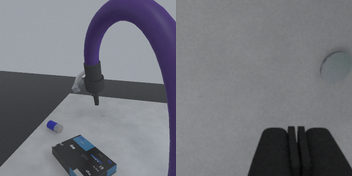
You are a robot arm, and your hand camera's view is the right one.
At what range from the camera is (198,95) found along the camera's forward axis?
192mm

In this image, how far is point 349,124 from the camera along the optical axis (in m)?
0.236

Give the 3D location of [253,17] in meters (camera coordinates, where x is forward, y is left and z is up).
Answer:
(0.182, 0.005, 0.033)

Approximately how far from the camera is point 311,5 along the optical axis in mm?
189

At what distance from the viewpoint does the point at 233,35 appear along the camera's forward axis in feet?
0.602

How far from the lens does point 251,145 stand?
219 mm

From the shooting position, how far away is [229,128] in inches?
8.20

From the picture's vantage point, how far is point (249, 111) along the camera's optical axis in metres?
0.207

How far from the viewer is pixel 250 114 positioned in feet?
0.683

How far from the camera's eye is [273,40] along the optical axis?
192 millimetres
